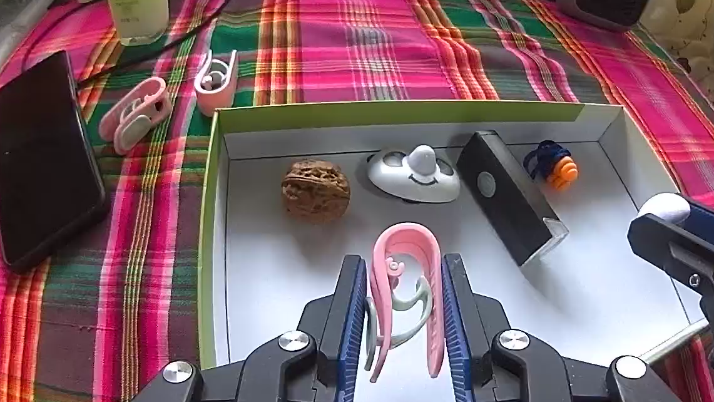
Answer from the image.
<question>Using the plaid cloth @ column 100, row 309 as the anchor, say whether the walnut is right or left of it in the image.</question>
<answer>right</answer>
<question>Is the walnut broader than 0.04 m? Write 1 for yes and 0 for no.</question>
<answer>0</answer>
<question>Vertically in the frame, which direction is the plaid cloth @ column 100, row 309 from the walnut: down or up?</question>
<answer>down</answer>
